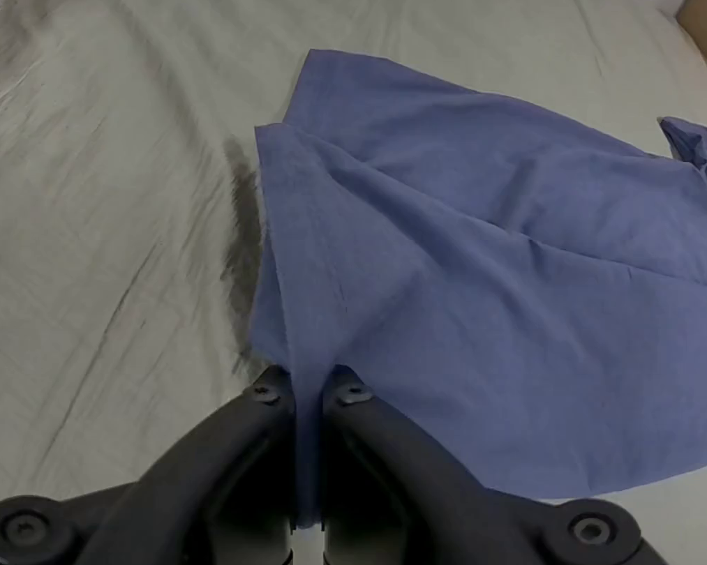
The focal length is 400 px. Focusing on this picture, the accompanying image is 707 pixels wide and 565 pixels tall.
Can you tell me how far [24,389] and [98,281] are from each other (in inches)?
3.11

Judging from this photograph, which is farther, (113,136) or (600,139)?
(600,139)

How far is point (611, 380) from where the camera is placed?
9.45 inches

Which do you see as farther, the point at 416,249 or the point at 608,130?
the point at 608,130

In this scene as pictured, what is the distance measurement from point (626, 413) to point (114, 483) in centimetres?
31.3

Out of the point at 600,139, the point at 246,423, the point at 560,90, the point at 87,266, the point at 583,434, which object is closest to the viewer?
the point at 246,423

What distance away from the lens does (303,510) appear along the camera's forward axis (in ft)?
0.33

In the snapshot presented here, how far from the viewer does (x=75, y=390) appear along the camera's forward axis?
0.17m

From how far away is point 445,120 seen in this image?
0.29 m

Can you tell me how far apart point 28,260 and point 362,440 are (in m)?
0.23

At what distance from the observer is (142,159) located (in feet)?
0.76

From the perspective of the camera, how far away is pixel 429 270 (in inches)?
9.21

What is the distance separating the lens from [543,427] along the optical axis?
220 mm

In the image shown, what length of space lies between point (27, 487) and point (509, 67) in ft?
1.72

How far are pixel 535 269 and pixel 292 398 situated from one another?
213mm

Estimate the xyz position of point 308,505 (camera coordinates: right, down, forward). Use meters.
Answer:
(-0.010, 0.061, 0.098)

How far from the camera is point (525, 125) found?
0.31m

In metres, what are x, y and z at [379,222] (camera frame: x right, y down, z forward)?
(0.016, -0.035, 0.233)

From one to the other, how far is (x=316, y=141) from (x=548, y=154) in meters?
0.20

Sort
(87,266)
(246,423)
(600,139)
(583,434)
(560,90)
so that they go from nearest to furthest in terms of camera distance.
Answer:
1. (246,423)
2. (87,266)
3. (583,434)
4. (600,139)
5. (560,90)

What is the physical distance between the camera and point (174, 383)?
19.1 cm

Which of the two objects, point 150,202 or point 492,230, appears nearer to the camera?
point 150,202

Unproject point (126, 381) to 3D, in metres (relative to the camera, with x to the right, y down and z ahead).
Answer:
(-0.116, 0.058, 0.185)
